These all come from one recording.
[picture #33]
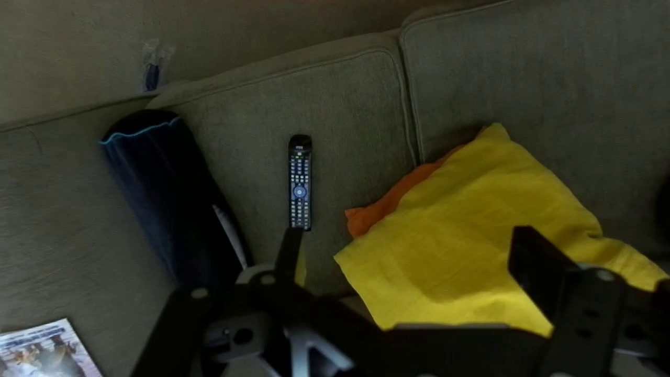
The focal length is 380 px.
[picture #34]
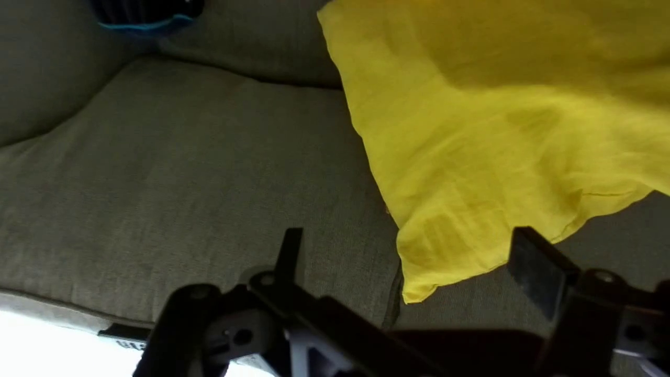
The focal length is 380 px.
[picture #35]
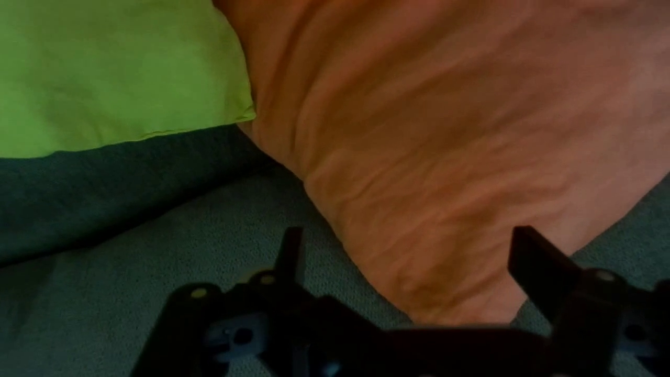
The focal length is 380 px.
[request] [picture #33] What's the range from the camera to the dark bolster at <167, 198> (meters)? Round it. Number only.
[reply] 0.75
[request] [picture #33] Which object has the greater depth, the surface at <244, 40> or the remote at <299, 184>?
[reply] surface at <244, 40>
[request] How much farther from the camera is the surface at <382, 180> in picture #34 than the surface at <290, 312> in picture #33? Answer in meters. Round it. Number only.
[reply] 0.37
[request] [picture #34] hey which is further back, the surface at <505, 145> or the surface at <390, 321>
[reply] surface at <390, 321>
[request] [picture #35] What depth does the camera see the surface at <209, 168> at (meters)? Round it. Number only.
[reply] 0.39
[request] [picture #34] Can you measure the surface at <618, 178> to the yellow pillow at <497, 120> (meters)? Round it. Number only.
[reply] 0.14
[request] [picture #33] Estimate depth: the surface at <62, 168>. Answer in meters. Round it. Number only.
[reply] 0.69
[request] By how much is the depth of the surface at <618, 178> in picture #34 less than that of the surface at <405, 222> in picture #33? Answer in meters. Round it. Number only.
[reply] 0.29
